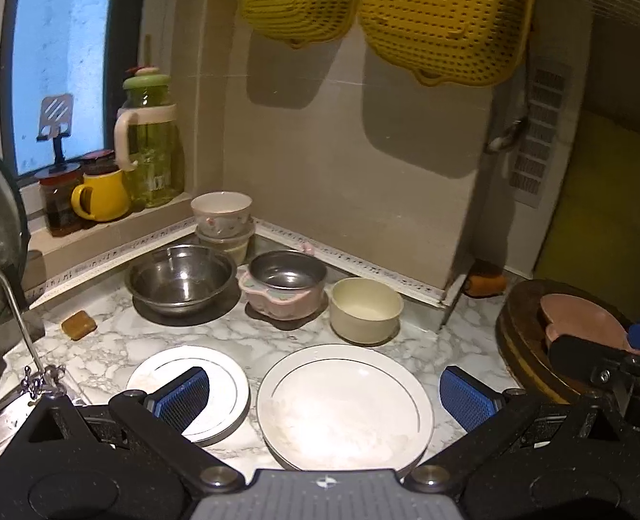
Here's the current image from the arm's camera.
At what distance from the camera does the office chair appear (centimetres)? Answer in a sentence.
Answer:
There isn't an office chair in this view.
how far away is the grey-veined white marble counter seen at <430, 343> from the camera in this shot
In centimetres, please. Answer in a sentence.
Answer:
I'd estimate 52 centimetres.
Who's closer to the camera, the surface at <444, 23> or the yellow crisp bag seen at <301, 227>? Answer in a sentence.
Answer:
I don't see the yellow crisp bag anywhere in the frame.
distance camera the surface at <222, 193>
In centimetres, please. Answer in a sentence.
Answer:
That's 68 centimetres.
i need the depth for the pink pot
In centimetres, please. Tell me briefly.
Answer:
49 centimetres or so.
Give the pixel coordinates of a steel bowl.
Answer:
<181, 281>
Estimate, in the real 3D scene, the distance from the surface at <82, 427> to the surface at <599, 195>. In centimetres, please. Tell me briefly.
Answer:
roughly 84 centimetres
